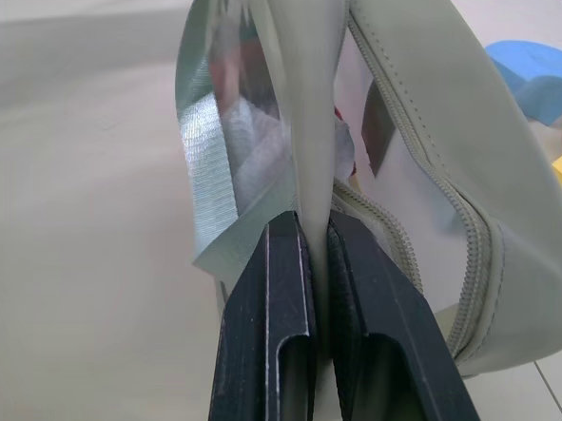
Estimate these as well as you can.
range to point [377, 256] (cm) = 7.0
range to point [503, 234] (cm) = 8.4
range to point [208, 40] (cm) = 18.8
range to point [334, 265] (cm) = 7.3
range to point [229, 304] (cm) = 6.4
